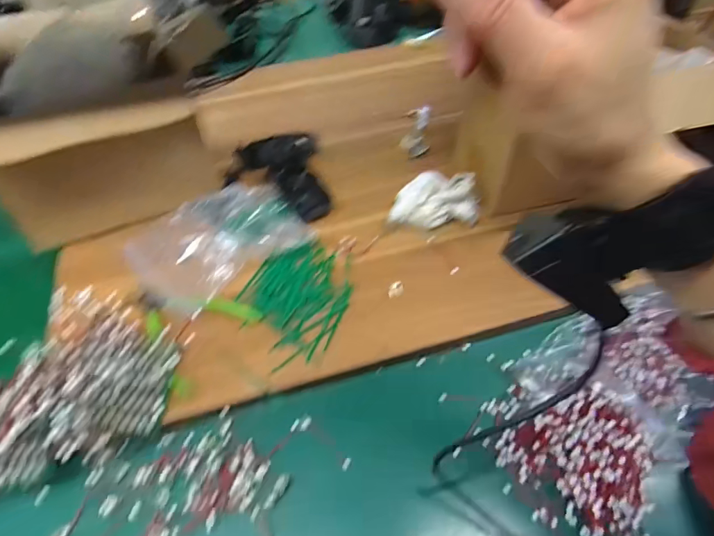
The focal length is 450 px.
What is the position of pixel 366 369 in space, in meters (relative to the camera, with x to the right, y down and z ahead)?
(0.009, 0.105, 0.467)

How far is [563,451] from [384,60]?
67.6 centimetres

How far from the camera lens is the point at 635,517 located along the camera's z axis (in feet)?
1.25

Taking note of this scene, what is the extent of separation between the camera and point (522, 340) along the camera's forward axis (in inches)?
19.43

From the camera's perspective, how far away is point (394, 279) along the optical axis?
0.52 meters

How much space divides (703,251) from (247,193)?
1.587ft

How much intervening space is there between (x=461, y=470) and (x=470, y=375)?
92mm

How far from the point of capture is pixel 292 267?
0.52 m

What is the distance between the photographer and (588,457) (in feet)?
1.31

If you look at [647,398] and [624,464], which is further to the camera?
[647,398]

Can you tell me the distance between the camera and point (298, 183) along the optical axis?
0.58m

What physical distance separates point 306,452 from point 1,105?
45.6 cm

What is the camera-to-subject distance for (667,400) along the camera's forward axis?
17.12 inches

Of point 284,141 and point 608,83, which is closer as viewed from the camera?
point 608,83

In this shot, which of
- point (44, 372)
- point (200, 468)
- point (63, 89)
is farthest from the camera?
point (63, 89)

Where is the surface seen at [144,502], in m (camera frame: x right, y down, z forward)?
(-0.189, 0.208, 0.401)

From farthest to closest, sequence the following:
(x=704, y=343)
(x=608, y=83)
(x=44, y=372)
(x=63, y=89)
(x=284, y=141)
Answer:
(x=284, y=141) > (x=63, y=89) > (x=44, y=372) > (x=704, y=343) > (x=608, y=83)

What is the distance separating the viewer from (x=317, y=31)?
955mm

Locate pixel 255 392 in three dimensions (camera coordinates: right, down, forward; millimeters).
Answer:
(-99, 122, 441)

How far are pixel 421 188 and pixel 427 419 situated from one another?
0.26 m

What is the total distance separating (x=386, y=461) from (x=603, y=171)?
36.9cm

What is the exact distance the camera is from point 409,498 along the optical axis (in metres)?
0.44

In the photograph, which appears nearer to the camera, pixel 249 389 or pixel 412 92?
pixel 249 389
